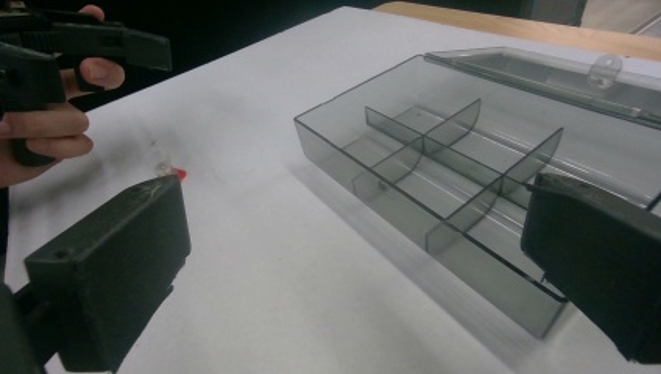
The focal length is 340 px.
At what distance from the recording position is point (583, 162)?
20.5 cm

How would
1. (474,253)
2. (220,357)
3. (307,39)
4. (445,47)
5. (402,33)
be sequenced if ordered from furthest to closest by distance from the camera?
(307,39) → (402,33) → (445,47) → (220,357) → (474,253)

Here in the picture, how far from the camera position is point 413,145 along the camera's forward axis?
0.22 m

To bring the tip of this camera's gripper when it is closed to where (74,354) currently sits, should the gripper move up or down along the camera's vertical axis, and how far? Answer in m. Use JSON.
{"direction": "down", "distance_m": 0.021}

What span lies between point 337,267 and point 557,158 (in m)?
0.16

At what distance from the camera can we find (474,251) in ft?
0.45

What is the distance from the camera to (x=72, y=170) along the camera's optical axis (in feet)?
1.08

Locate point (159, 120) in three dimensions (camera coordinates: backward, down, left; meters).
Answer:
(-0.371, -0.072, 0.187)

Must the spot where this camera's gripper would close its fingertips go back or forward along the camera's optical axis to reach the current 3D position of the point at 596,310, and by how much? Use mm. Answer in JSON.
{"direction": "back", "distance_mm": 50}

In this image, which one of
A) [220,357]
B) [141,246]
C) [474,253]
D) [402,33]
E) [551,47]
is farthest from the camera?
[402,33]

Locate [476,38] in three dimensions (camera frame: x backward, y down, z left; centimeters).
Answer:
(-38.0, -16.8, -16.5)

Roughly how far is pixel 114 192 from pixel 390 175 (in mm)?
233

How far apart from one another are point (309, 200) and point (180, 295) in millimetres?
99

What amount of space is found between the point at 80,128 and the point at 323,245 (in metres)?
0.22

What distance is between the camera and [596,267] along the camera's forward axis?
0.204 ft

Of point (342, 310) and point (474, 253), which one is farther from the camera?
point (342, 310)

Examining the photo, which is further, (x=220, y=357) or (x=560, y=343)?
(x=220, y=357)

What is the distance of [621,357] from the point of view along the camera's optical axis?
0.14 meters

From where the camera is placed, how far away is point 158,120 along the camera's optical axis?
1.217 feet

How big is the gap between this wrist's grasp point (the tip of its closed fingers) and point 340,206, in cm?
11.5

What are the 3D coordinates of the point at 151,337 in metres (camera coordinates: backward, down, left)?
(-0.181, 0.081, 0.096)

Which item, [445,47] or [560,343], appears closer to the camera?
[560,343]

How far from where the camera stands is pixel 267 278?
195 millimetres

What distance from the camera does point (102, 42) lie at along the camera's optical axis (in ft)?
0.85

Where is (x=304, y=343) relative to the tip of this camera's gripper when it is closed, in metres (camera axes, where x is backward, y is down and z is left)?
(-0.052, 0.070, 0.021)

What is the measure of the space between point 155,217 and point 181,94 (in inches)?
15.55

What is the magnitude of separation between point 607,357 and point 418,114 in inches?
7.96
